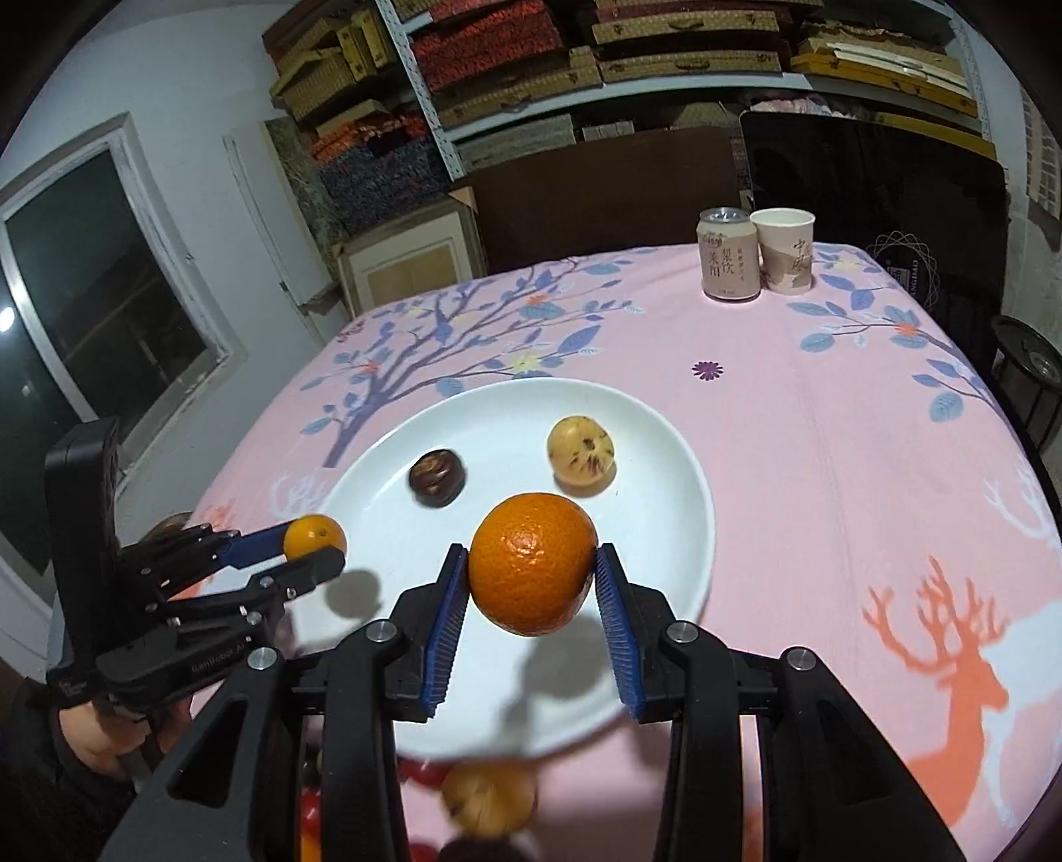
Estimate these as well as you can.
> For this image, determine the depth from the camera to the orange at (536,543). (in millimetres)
approximately 111 millimetres
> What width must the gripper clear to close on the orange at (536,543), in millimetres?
approximately 36 millimetres
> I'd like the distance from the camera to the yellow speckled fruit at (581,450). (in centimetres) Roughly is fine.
approximately 23 centimetres
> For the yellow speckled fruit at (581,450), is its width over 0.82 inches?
yes
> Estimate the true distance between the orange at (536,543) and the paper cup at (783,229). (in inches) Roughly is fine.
approximately 16 inches
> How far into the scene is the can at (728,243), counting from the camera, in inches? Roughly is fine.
approximately 13 inches
